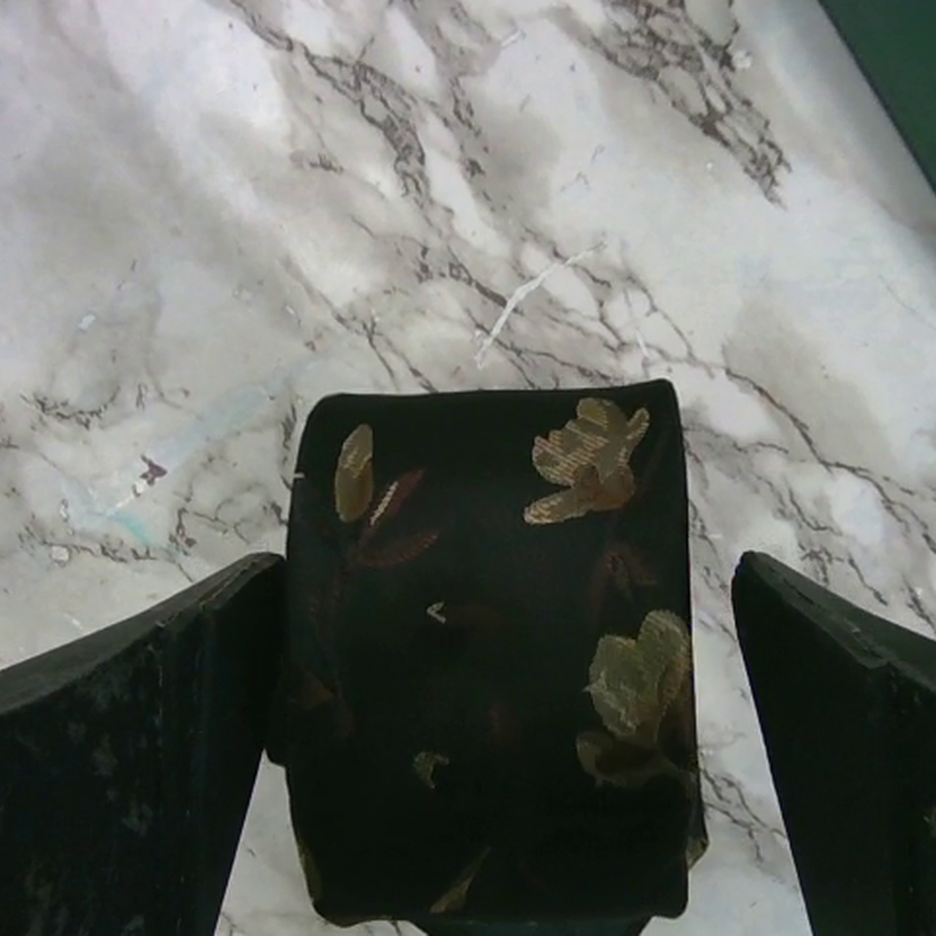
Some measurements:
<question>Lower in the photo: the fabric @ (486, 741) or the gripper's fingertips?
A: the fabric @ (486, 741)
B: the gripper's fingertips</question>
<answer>A</answer>
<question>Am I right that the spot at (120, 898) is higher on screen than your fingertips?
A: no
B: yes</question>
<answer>A</answer>
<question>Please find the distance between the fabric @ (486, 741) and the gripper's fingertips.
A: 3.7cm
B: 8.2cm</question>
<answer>A</answer>
